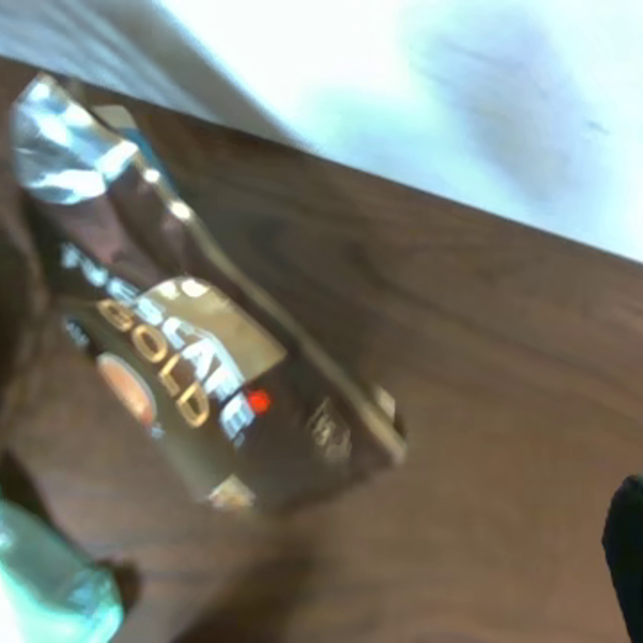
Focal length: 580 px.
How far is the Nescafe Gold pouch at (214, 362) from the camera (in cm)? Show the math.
Actual size ~ 19.9 cm
Endpoints: (15, 148), (331, 488)
Size in the image = sqrt((331 - 15)**2 + (488 - 148)**2) = 464 px
Distance = focal length * actual size / size in the image = 580 * 19.9 / 464 = 24.9 cm
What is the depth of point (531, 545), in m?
0.426
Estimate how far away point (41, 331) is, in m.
0.411
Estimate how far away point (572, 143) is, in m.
0.395
